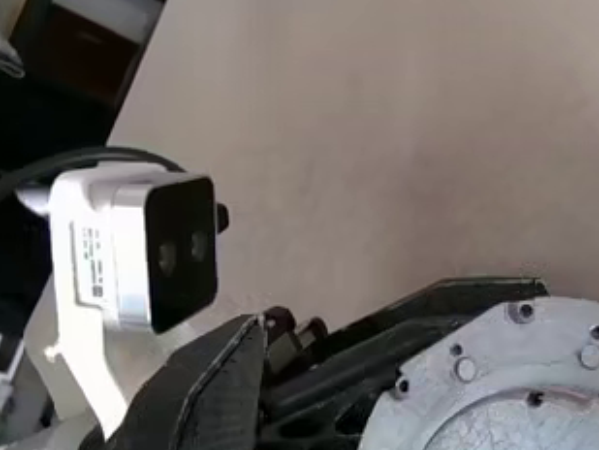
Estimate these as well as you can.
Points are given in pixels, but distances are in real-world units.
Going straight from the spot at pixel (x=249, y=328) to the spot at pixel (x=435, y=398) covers 5.5 centimetres.
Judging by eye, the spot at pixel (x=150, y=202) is 19.9 centimetres from the camera.
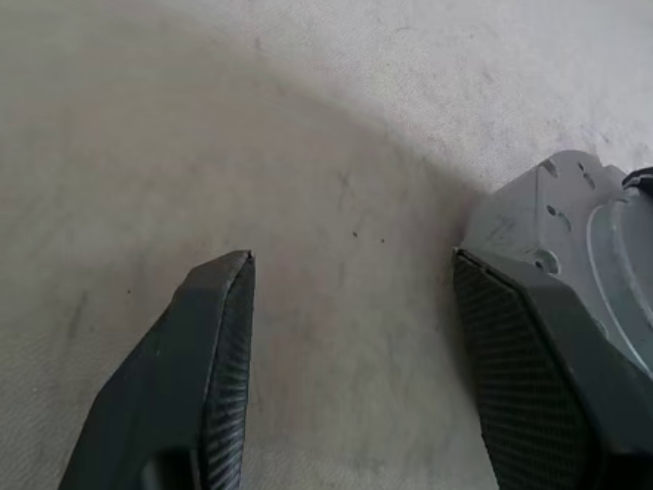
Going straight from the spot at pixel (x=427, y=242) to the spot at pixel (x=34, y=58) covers 10.0 centimetres.
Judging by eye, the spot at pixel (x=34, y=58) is 11.1 centimetres from the camera.
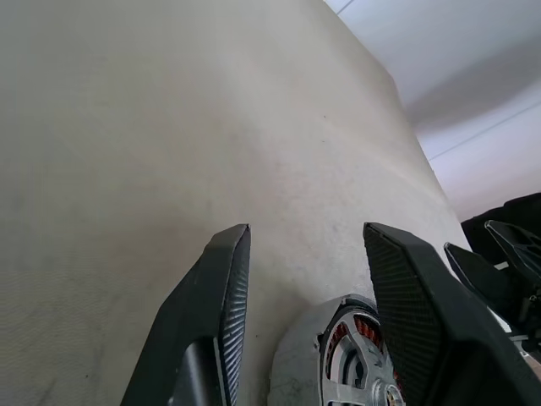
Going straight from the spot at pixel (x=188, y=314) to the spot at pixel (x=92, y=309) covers 4.1 centimetres.
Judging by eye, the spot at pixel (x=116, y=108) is 12.8 centimetres from the camera.
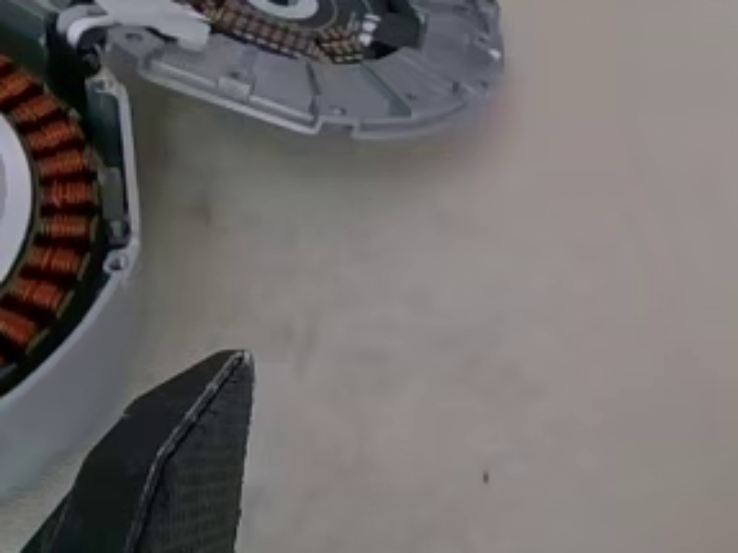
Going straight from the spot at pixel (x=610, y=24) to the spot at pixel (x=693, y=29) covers 2.2 centimetres.
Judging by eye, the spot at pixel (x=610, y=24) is 23.3 centimetres from the camera.
